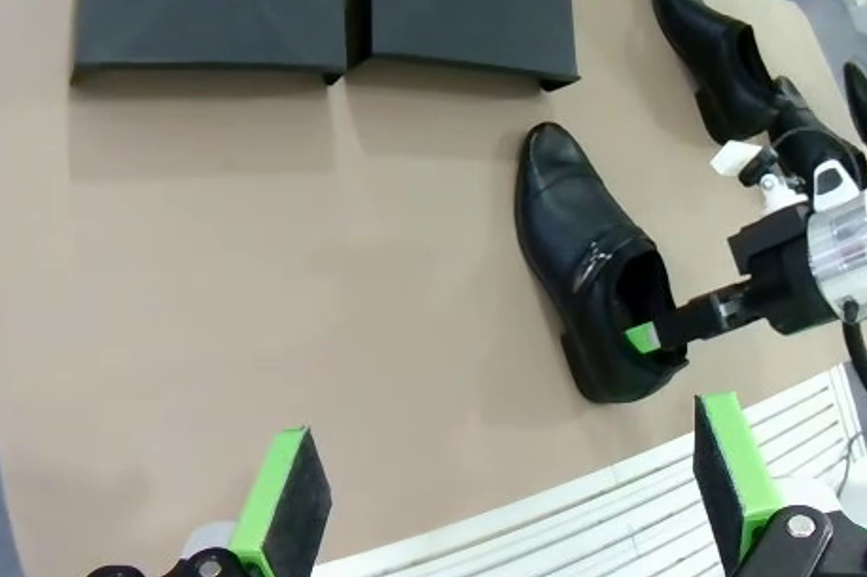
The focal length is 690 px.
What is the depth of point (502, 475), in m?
0.541
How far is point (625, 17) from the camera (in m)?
0.824
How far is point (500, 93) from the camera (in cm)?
67.9
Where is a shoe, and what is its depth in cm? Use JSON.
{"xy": [597, 263], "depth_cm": 56.6}
